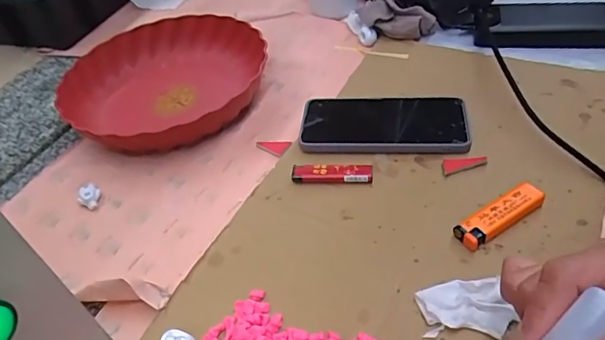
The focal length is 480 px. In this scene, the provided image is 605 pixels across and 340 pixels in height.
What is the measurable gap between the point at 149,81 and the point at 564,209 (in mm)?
508

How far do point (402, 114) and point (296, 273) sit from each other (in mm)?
209

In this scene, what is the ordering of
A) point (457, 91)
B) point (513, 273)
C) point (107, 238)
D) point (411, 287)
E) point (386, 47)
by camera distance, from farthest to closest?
1. point (386, 47)
2. point (457, 91)
3. point (107, 238)
4. point (411, 287)
5. point (513, 273)

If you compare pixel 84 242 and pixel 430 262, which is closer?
pixel 430 262

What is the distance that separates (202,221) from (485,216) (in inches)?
9.68

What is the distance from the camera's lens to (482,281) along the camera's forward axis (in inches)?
13.51

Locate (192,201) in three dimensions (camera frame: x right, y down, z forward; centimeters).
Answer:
(-10.6, 3.0, 45.9)

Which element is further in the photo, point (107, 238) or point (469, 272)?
point (107, 238)

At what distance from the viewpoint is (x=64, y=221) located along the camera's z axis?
1.512ft

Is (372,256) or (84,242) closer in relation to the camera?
(372,256)

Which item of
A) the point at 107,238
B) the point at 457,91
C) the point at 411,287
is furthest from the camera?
the point at 457,91

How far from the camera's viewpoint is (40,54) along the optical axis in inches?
28.26

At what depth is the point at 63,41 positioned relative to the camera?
2.412 feet

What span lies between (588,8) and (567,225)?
338mm

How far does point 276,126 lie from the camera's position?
52.1 cm

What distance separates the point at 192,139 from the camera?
0.505m

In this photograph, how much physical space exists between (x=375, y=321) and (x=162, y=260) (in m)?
0.190

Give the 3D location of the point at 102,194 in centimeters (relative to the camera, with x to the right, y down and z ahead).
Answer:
(-20.2, 2.5, 48.2)

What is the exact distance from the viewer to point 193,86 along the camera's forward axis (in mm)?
608

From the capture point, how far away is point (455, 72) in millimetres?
538

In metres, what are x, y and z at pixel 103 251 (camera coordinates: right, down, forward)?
(-0.178, 0.073, 0.427)

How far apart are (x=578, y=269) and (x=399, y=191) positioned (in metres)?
0.217

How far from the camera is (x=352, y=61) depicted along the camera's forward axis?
0.594m
